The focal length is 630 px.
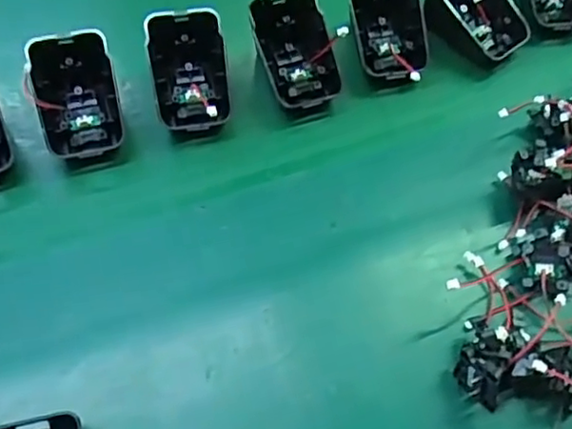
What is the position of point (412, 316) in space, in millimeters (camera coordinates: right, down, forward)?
(63, 51, 313)

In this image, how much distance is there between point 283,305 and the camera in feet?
1.020

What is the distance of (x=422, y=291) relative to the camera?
0.320m

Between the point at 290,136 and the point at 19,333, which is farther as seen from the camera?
the point at 290,136

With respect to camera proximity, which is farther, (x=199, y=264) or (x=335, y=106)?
(x=335, y=106)

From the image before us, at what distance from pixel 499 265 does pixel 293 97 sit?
154 mm

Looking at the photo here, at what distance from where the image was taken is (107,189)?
357 mm

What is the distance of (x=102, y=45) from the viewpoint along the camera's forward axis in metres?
0.355

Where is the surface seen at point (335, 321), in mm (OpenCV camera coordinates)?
(24, 53, 308)

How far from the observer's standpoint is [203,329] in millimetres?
301

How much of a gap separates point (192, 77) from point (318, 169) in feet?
0.321

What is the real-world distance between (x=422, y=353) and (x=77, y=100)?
0.239 metres

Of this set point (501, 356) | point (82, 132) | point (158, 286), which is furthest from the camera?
point (82, 132)

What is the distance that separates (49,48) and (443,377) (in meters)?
0.273

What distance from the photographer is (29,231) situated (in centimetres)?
33.6

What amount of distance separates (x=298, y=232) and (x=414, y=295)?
0.068 meters

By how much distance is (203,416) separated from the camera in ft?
0.924

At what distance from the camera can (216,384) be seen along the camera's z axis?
28.8 cm

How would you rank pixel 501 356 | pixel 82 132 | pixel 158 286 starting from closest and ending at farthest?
pixel 501 356 → pixel 158 286 → pixel 82 132

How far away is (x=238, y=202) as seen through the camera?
0.344 metres

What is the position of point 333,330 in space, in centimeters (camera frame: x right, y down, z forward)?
(2.3, 5.6, 30.6)

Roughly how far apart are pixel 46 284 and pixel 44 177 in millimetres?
77
